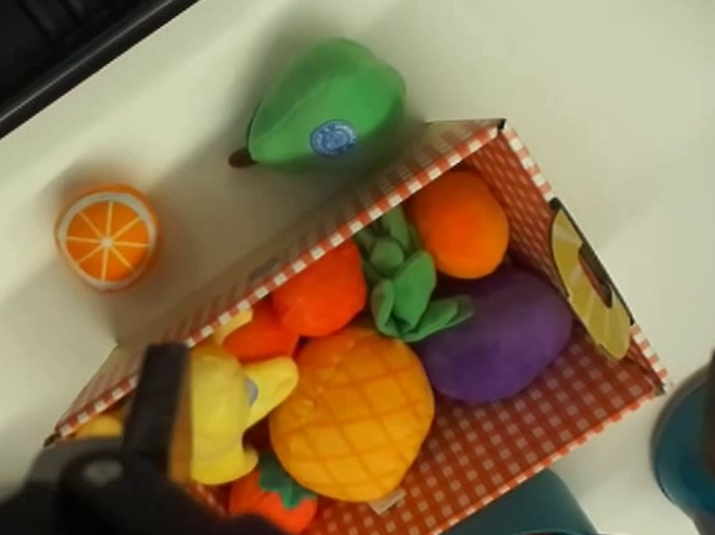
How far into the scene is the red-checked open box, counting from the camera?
51.3 cm
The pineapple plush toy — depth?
49.0 cm
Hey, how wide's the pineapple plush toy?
7.4 cm
